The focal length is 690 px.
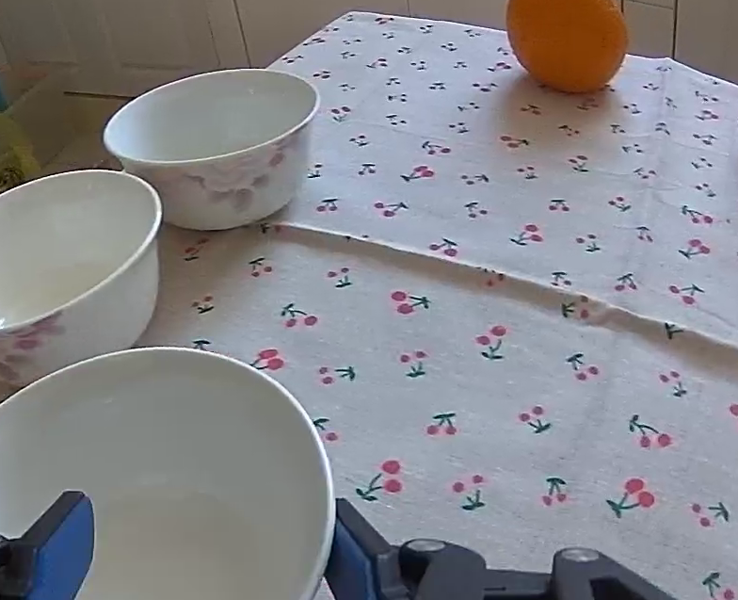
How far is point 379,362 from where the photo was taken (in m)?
0.279

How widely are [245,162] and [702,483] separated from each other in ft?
0.753

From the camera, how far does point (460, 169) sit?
0.385 m

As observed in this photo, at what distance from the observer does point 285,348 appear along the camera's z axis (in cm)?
28.8

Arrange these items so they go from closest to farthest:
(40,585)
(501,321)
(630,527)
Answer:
(40,585), (630,527), (501,321)

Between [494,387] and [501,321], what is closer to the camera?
[494,387]

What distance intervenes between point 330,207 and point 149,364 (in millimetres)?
207

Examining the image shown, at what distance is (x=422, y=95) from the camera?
454 millimetres

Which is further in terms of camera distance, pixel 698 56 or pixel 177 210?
pixel 698 56

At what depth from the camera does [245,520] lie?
0.159 metres

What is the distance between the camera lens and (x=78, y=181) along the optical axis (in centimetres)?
30.8

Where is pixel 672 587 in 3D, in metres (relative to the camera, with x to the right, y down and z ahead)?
(0.102, 0.087, 0.197)

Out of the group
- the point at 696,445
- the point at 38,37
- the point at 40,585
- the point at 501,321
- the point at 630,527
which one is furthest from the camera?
the point at 38,37

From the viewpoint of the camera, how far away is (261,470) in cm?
15.7

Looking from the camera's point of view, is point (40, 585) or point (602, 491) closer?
point (40, 585)

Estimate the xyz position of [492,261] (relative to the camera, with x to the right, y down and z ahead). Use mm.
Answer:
(58, -18, 321)

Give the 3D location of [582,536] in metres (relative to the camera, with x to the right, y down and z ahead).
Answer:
(0.073, 0.074, 0.214)

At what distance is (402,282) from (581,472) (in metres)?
0.121

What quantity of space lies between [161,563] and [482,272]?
0.195 meters

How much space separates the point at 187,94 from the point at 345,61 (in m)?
0.164

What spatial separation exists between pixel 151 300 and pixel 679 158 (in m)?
0.308

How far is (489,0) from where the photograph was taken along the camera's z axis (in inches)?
42.92

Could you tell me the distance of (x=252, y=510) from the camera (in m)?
0.158
